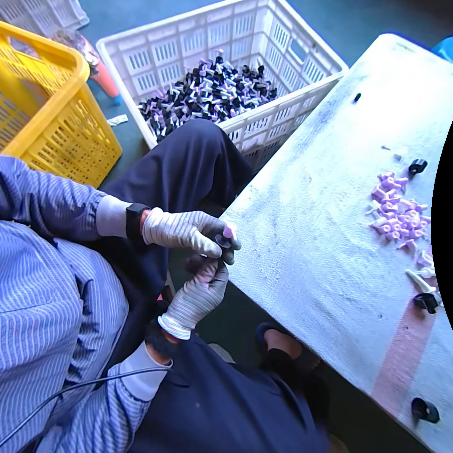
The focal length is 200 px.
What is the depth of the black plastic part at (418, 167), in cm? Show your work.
Edge pixels: (423, 159), (411, 176)
True span: about 5.1 cm
Apparent span = sqrt((423 - 411)^2 + (176 - 159)^2) = 21 px
Distance from the camera = focal length * true span / apparent span = 200 * 5.1 / 21 = 48.6 cm
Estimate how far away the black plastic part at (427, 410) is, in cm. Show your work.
Edge pixels: (411, 411), (438, 411)
True span: about 5.0 cm
Apparent span = 438 - 411 = 27 px
Distance from the camera = focal length * true span / apparent span = 200 * 5.0 / 27 = 37.0 cm
